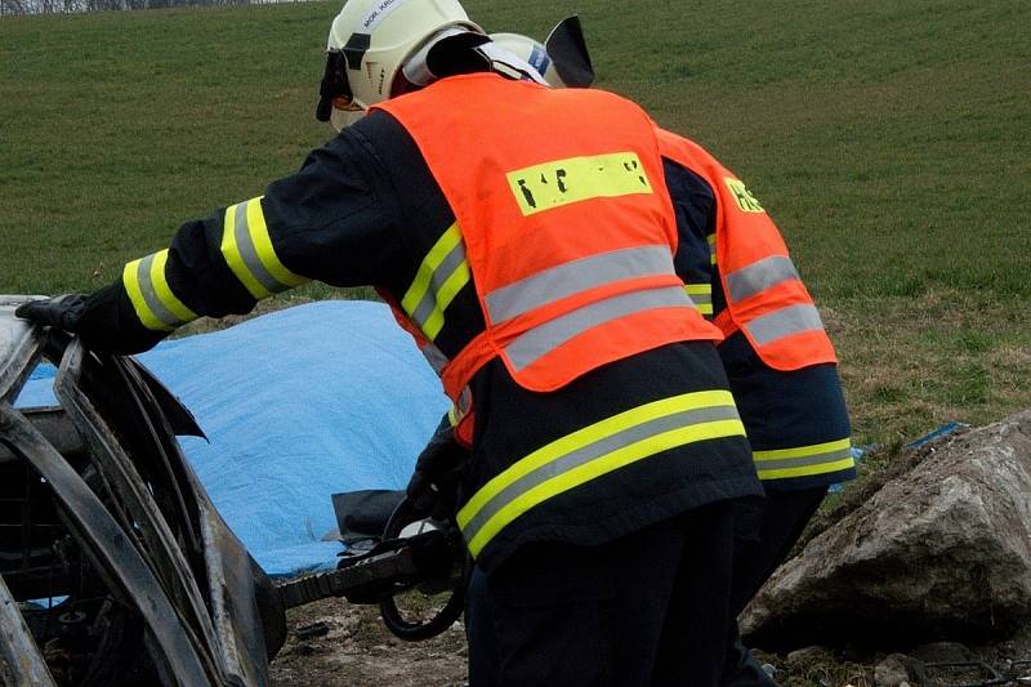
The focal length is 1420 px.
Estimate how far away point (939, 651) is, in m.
4.10
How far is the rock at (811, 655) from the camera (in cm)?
418.9
